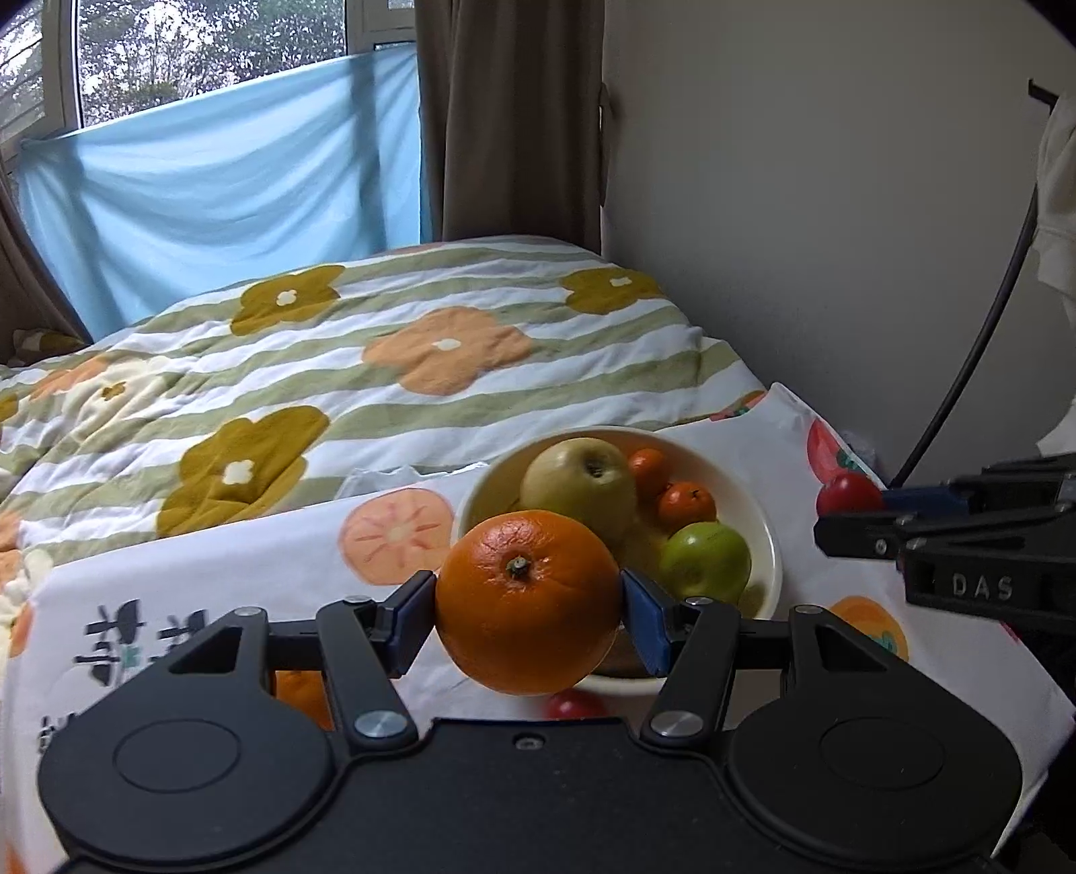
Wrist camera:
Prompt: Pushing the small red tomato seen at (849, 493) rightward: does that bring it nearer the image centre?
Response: no

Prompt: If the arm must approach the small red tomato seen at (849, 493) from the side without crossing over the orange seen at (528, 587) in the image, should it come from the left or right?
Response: right

